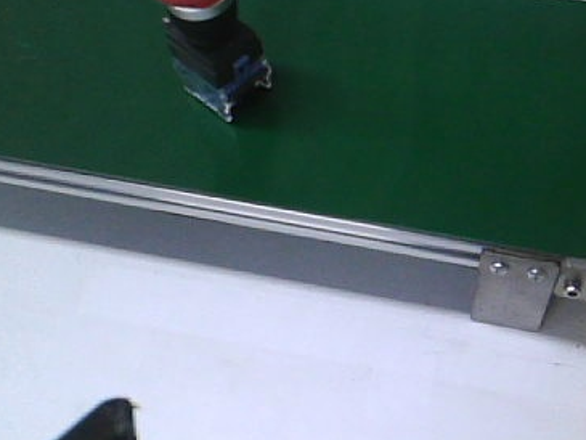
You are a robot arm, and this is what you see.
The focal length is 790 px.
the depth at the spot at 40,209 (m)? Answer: Around 0.449 meters.
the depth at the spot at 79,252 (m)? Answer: Around 0.432 meters.
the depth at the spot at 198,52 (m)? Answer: Around 0.344 meters.
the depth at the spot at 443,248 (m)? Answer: Around 0.334 meters.
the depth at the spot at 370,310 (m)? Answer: Around 0.394 meters.
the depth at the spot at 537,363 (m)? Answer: Around 0.369 meters.
